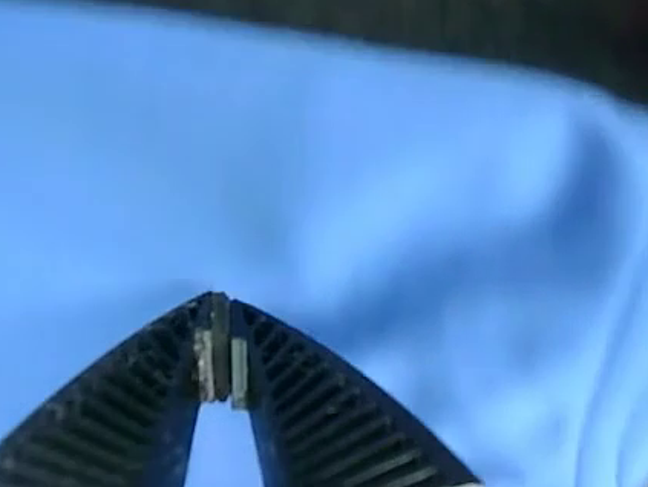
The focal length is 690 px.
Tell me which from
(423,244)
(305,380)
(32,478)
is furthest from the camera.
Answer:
(423,244)

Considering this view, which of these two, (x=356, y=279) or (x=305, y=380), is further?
(x=356, y=279)

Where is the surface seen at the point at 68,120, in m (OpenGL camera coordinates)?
(-0.047, 0.022, -0.122)

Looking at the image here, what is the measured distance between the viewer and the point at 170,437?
0.324ft

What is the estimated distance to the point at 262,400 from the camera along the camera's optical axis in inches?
4.13

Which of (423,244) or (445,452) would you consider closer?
(445,452)

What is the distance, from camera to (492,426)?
5.93 inches

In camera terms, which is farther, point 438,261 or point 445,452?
point 438,261

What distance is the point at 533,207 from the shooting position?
0.445 ft

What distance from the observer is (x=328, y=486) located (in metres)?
0.09

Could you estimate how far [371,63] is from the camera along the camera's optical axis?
0.13m

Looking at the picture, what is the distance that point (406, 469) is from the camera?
0.299 ft

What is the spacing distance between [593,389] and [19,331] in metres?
0.12

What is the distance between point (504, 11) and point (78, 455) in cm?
9.9

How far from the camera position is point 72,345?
13.9 cm

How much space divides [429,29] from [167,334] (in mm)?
70

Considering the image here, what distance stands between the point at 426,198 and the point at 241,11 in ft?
0.16

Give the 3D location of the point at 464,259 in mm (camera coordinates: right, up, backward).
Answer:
(27, -3, -140)

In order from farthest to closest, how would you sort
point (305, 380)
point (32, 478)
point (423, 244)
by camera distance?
point (423, 244) > point (305, 380) > point (32, 478)

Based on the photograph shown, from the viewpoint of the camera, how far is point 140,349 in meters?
0.11

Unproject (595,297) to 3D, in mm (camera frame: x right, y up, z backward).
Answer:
(52, -10, -142)

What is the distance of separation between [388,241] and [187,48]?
0.05m
